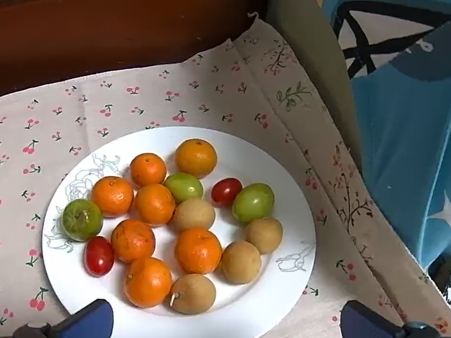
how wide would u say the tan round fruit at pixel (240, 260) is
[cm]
2.7cm

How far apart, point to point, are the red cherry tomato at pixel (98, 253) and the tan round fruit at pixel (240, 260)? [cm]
9.6cm

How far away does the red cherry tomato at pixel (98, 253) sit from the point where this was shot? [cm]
22.8cm

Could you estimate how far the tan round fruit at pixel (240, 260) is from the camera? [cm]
23.2cm

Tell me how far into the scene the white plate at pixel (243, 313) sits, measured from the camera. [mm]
226mm

